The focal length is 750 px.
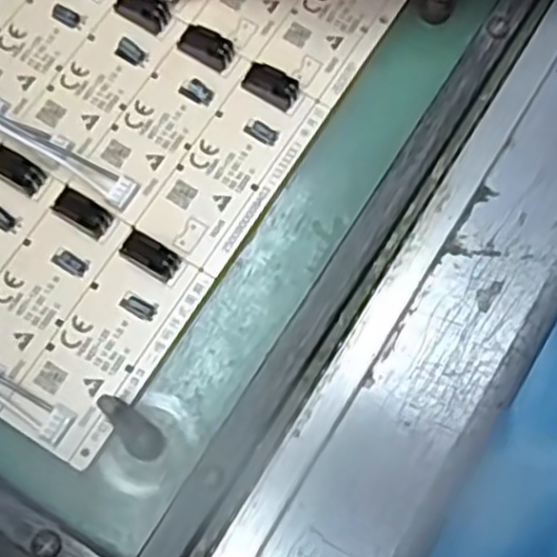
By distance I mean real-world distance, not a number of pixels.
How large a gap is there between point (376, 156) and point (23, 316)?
0.116m

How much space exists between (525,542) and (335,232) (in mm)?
231

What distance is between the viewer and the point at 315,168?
9.12 inches

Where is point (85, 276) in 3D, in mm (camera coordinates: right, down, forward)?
(-56, 0, 219)

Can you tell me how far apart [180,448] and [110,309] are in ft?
0.146

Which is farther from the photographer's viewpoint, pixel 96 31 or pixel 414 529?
pixel 96 31

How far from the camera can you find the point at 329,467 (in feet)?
0.652

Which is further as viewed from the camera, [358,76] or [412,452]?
[358,76]

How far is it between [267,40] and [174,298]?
90 mm

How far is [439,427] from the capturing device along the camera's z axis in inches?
7.91

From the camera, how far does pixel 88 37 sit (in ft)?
0.785

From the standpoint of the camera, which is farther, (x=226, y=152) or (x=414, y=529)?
(x=226, y=152)

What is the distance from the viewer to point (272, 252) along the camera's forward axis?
0.223 meters

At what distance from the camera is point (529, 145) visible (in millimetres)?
225

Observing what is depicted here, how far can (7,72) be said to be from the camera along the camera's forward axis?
0.235m

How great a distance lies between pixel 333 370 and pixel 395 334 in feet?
0.066

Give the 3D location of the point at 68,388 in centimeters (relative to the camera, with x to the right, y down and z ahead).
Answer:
(-5.9, 3.1, 21.0)

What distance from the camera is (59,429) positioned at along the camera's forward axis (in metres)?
0.207

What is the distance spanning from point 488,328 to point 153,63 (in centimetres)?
13.1

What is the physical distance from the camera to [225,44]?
0.233 m

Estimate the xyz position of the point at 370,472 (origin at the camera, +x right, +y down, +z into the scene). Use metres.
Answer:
(0.025, 0.052, 0.198)
